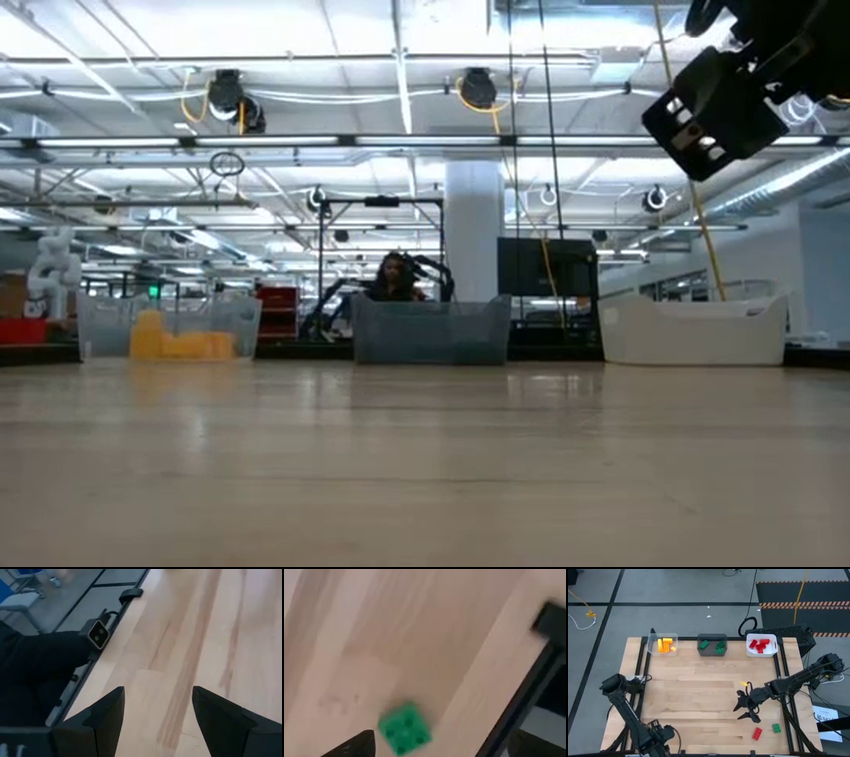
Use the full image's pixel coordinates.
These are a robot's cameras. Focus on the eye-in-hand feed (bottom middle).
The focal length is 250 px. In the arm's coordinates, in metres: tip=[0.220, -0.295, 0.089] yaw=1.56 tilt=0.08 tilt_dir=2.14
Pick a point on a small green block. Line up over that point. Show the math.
Small green block: at (405, 729)
Spot straight below the gripper: (421, 686)
Gap right in the picture ~ -0.015 m
Gap up in the picture ~ -0.029 m
Picture right, in the arm's axes = (cos(yaw), sin(yaw)) = (cos(1.56), sin(1.56)) = (0.011, 1.000)
Picture up, in the arm's axes = (-sin(yaw), cos(yaw)) = (-1.000, 0.011)
Move = gap right * picture right + gap up * picture up = -0.015 * (0.011, 1.000) + (-0.029) * (-1.000, 0.011) = (0.029, -0.015) m
New position = tip + move = (0.220, -0.295) + (0.029, -0.015) = (0.249, -0.310) m
Length of the move = sqrt(0.029**2 + (-0.015)**2) = 0.033 m
Lined up already (within 0.02 m)? 0.033 >= 0.02, so no
